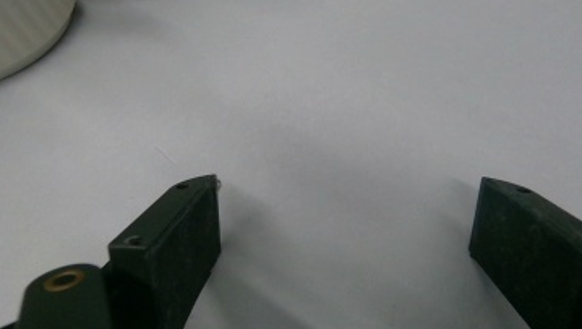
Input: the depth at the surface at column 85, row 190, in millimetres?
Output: 116 mm.
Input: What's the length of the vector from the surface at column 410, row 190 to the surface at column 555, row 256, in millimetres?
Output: 50 mm.
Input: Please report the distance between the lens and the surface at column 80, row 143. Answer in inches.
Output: 4.9 in.
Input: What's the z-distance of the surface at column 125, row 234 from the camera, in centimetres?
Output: 6.0 cm.
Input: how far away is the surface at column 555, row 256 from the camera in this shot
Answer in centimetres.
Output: 6.1 cm.
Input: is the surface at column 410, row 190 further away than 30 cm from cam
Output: Nope.
